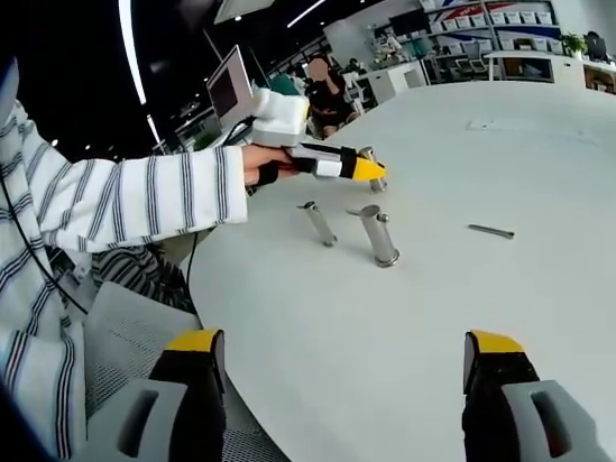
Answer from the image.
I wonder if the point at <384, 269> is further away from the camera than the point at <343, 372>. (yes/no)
yes
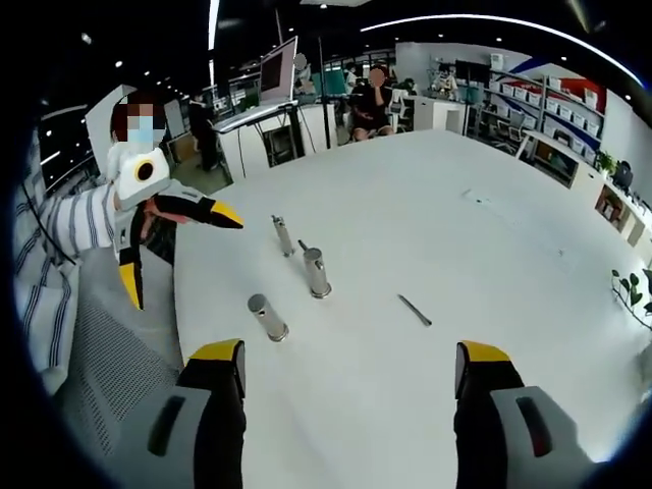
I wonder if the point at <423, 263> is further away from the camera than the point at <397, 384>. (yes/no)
yes
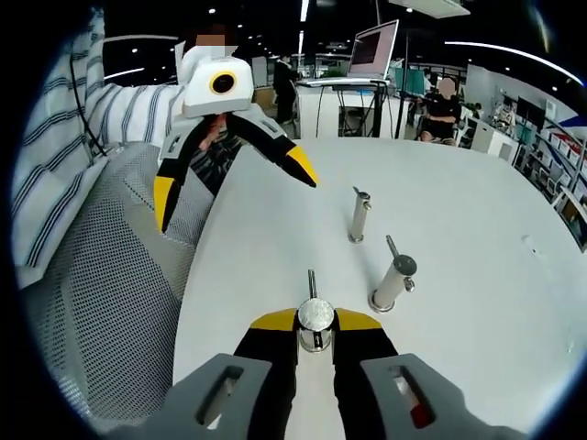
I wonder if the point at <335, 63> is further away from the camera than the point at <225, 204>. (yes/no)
yes
